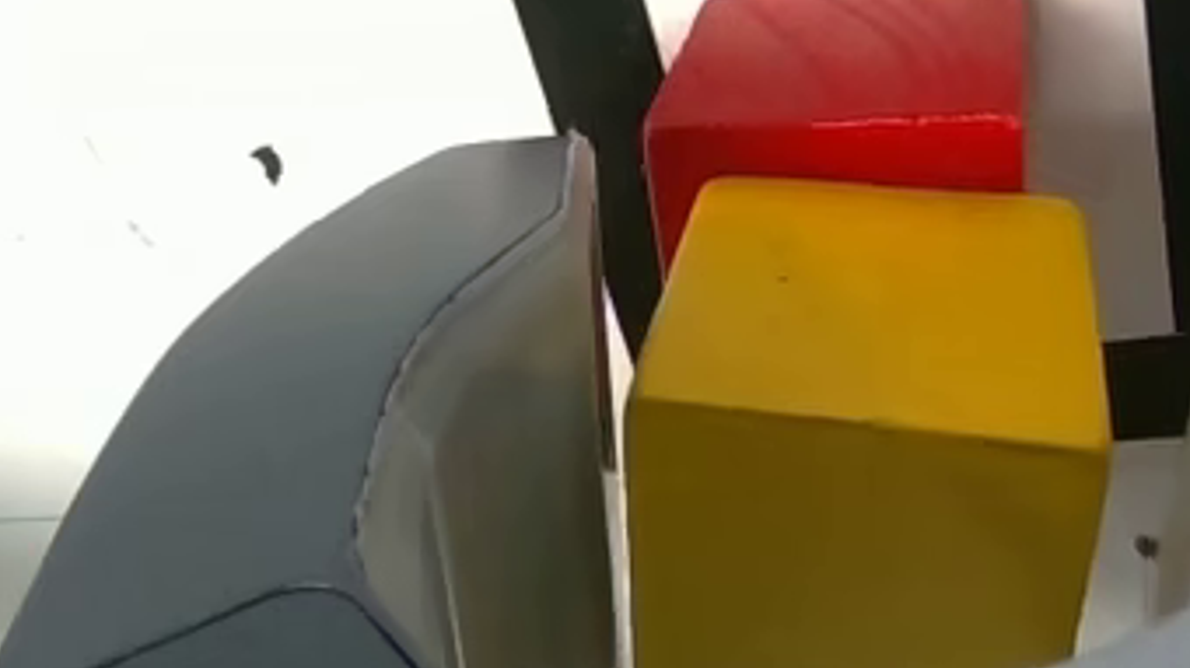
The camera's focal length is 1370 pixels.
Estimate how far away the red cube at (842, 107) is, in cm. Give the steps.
Real size ≈ 4.0 cm
Opposite edges: (645, 137), (1022, 80)
Size in the image = √((1022 − 645)² + (137 − 80)²) = 381 px
Distance = focal length × real size ÷ size in the image = 1370 × 4.0 ÷ 381 = 14.4 cm
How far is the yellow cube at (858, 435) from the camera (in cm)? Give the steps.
Real size ≈ 4.0 cm
Opposite edges: (627, 432), (1107, 439)
Size in the image = √((1107 − 627)² + (439 − 432)²) = 480 px
Distance = focal length × real size ÷ size in the image = 1370 × 4.0 ÷ 480 = 11.4 cm
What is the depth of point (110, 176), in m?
0.223
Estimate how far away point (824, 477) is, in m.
0.119
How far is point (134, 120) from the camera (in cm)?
21.6
